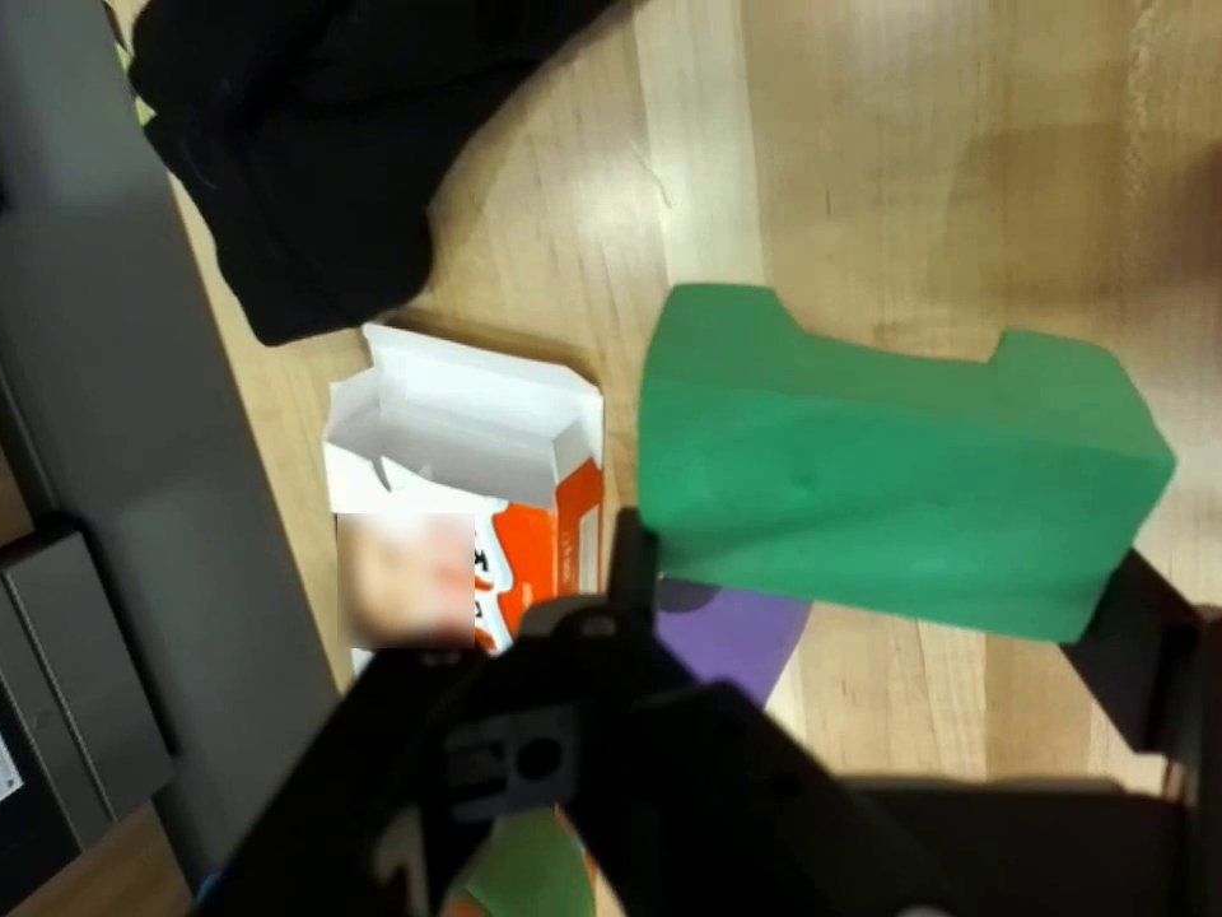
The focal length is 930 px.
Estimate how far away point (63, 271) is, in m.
1.918
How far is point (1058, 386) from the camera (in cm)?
14.4
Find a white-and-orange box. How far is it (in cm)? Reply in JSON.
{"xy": [463, 431], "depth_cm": 28.0}
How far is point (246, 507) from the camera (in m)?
1.989
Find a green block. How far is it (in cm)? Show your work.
Position in the image: (871, 479)
Opposite edges: (639, 418), (1152, 506)
Apparent span = sqrt((1152 - 639)^2 + (506 - 418)^2) = 520 px
Physical span ≈ 7.4 cm
Distance from the camera = focal length * physical span / apparent span = 930 * 7.4 / 520 = 13.2 cm
